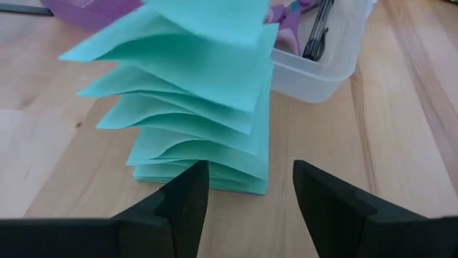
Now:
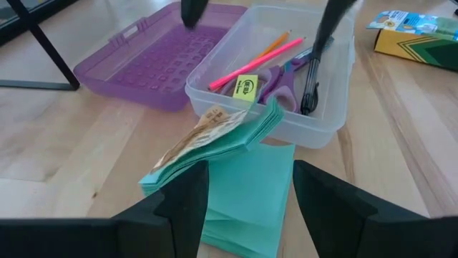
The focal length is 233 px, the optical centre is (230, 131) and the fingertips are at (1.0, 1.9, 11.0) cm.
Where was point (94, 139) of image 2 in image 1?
[74, 69]
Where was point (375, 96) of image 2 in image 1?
[392, 34]
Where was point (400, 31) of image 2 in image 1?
out of view
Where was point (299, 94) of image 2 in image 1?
[303, 39]
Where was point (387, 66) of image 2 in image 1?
[408, 3]
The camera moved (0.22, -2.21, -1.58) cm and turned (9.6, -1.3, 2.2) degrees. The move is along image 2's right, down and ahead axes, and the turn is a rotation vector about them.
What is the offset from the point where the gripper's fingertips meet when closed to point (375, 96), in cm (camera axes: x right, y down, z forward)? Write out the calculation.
Match in image 1: (392, 34)
Lens distortion: small
Corrected for the turn = (392, 34) rotated by (-9.6, 1.3, -2.2) degrees = (388, 70)
Parallax in y = 70 - 96 = -26 px
Pixels from centre = 70 - 131 = -61 px
Depth = (focal length · move down - pixels from centre · move ahead) / parallax = (233 · (-2.21) - (-61) · (-1.58)) / (-26) = (-514.93 - 96.38) / (-26) = -611.31 / (-26) = 23.5 cm
Right of the camera ≈ 14.8 cm
Down from the camera ≈ -3.6 cm
From the fingertips = (right, down, depth) - fingertips = (14.8, -3.6, 23.5) - (1.0, 1.9, 11.0) = (13.8, -5.5, 12.5) cm
Would closing now pinch that exact spot? no
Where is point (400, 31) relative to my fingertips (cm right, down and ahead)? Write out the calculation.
Match in image 1: out of view, so can't triangulate
Depth by eye ≈ 25.9 cm
Right of the camera ≈ 19.2 cm
Down from the camera ≈ -11.2 cm
From the fingertips = (right, down, depth) - fingertips = (19.2, -11.2, 25.9) - (1.0, 1.9, 11.0) = (18.2, -13.1, 14.9) cm
Would closing now pinch that exact spot? no
